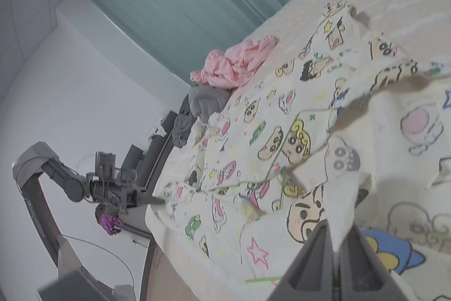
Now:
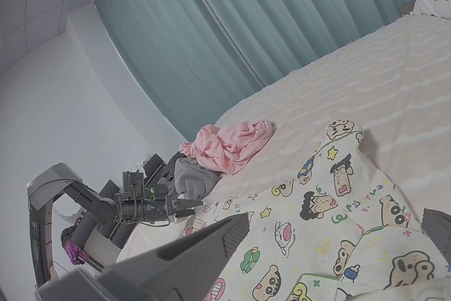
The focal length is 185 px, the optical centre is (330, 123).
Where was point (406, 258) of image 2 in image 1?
[391, 65]
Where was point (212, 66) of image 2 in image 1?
[211, 11]
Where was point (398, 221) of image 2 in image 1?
[385, 53]
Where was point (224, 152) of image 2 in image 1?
[232, 68]
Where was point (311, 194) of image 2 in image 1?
[310, 62]
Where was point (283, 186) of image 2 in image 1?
[285, 66]
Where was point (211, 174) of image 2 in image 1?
[223, 91]
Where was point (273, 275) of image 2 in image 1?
[277, 134]
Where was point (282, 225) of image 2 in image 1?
[285, 95]
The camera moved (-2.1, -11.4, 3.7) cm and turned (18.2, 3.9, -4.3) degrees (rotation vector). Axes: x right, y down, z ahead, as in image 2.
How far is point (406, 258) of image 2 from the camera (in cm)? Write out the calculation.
Match in image 1: (391, 65)
Lens distortion: too large to triangulate
Depth ≈ 13.4 cm
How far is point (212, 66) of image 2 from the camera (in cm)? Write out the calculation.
Match in image 1: (211, 11)
Lens distortion: too large to triangulate
Depth ≈ 155.3 cm
